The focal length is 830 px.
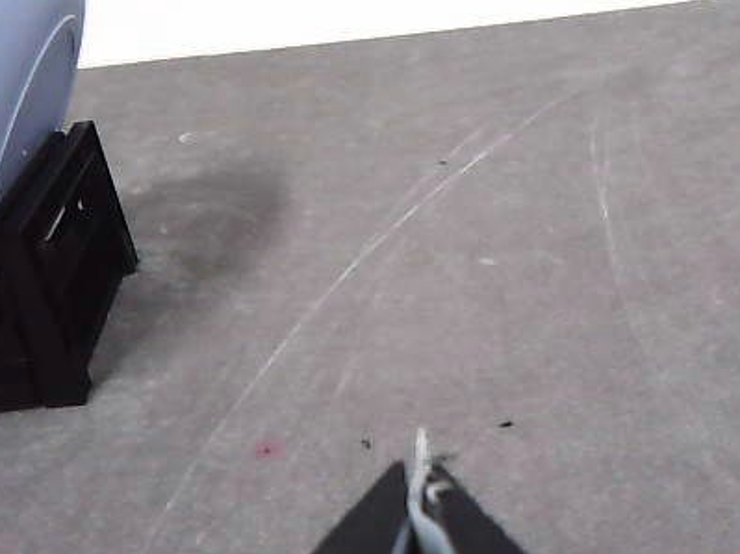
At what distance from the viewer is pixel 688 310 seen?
358 mm

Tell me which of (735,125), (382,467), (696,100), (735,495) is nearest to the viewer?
(735,495)

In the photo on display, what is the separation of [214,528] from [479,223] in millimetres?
229

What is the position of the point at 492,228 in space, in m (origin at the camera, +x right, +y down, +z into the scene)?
(0.065, -0.026, 0.441)

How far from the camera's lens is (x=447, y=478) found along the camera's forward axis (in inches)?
4.74

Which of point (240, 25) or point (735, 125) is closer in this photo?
point (735, 125)

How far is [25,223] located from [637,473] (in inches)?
9.25

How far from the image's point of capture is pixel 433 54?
0.704m

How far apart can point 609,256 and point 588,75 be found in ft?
0.863

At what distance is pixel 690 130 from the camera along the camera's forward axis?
52.1 cm

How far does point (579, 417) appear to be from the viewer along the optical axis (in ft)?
1.010

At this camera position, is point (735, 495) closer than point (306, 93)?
Yes

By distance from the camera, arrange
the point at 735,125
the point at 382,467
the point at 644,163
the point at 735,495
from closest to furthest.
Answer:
1. the point at 735,495
2. the point at 382,467
3. the point at 644,163
4. the point at 735,125

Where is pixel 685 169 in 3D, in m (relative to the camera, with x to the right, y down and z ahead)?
(0.181, -0.062, 0.475)

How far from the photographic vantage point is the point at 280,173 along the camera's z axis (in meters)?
0.528

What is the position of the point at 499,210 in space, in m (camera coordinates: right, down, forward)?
(0.071, -0.037, 0.457)

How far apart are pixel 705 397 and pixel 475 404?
0.285 ft

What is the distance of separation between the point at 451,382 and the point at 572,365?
5.0 cm

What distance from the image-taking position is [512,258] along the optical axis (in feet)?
1.352

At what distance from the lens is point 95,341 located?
1.244 feet

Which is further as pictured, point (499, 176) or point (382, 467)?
point (499, 176)

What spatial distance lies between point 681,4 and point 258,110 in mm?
407

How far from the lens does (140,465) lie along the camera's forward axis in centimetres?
31.3
